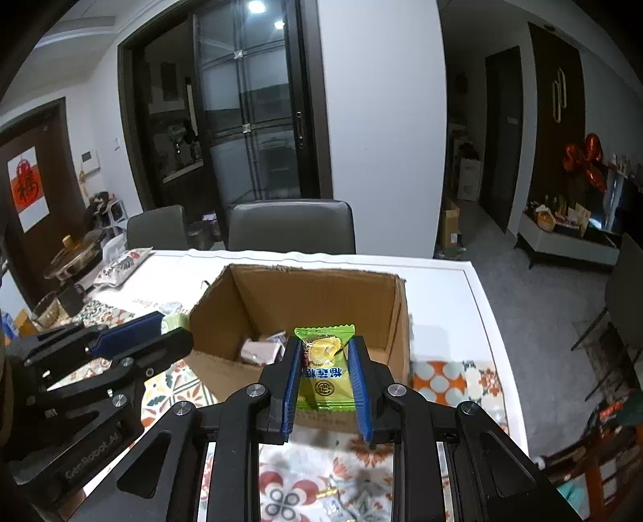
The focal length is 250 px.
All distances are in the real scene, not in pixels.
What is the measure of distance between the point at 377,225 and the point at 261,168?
788 mm

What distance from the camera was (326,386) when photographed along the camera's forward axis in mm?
108

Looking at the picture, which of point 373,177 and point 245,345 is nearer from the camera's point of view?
point 245,345

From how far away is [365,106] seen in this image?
98.3 cm

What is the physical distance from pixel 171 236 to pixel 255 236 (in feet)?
1.342

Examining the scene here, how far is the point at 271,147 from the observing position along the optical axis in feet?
4.267

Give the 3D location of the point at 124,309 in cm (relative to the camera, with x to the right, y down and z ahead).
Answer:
(-53.6, 8.8, 50.0)

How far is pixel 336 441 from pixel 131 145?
7.144 feet

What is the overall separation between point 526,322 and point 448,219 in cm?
88.3

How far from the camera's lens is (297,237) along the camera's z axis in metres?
0.668

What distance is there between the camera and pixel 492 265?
171.9 centimetres

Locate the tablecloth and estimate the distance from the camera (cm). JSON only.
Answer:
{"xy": [454, 382], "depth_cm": 31.0}

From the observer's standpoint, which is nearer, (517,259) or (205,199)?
(517,259)

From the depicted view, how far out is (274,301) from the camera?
1.143 ft

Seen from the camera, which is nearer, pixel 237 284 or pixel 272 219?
pixel 237 284

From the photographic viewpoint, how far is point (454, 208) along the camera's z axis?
125.6 cm

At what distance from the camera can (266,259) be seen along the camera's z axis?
62.7 centimetres

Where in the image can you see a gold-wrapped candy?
(330,492)

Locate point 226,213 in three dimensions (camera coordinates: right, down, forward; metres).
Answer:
(-0.701, -0.455, 1.634)

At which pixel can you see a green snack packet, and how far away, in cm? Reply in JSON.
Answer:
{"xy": [324, 374], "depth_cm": 11.1}
